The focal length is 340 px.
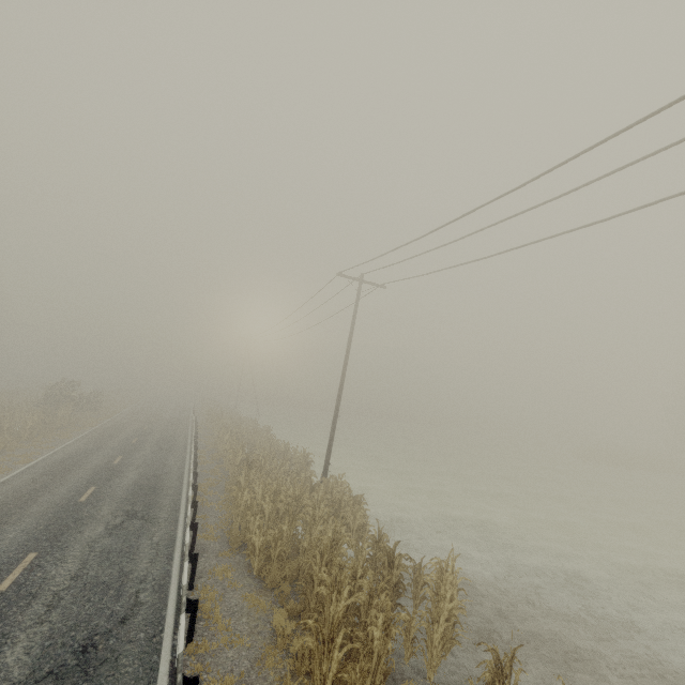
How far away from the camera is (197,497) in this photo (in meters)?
15.4

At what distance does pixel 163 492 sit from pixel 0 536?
567 centimetres

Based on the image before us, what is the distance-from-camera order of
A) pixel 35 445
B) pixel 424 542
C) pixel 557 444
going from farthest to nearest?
pixel 557 444
pixel 35 445
pixel 424 542

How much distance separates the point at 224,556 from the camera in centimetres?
1095

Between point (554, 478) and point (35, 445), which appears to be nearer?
point (35, 445)

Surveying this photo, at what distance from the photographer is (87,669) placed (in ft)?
20.1

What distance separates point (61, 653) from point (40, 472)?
13.1 m

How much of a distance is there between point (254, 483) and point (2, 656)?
10.1m

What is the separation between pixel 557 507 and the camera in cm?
2348

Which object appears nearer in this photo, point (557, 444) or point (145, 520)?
point (145, 520)

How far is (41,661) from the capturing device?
614cm

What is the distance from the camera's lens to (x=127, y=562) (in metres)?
9.58

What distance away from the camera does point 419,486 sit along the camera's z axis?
24469 millimetres

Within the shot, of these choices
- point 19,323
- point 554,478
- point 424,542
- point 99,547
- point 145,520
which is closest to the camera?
point 99,547

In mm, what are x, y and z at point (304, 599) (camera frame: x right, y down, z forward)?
(-1028, 6964, 9266)

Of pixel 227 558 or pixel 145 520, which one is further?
pixel 145 520

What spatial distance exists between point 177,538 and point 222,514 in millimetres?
2934

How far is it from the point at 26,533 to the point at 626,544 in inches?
1017
